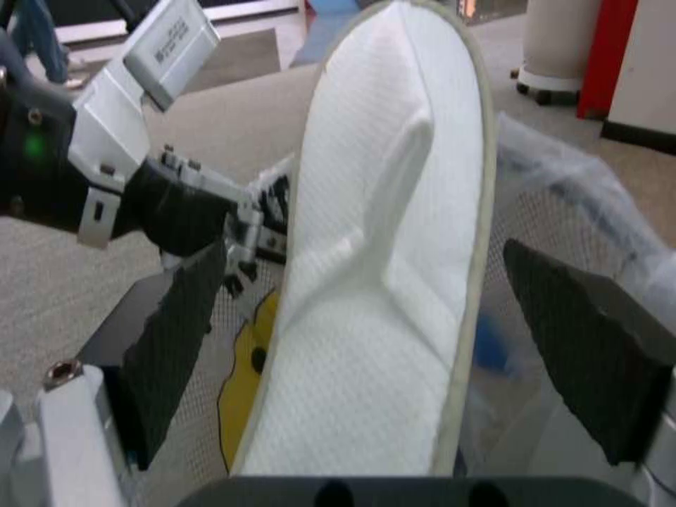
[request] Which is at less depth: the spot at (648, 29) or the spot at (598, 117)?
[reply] the spot at (648, 29)
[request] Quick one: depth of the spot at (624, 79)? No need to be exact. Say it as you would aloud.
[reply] four feet
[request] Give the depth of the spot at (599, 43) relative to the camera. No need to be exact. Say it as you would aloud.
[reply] four feet
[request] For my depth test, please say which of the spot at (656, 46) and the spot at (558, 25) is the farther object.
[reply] the spot at (558, 25)
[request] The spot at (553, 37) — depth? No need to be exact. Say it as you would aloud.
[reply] five feet
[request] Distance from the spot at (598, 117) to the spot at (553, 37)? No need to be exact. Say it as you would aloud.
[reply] one foot
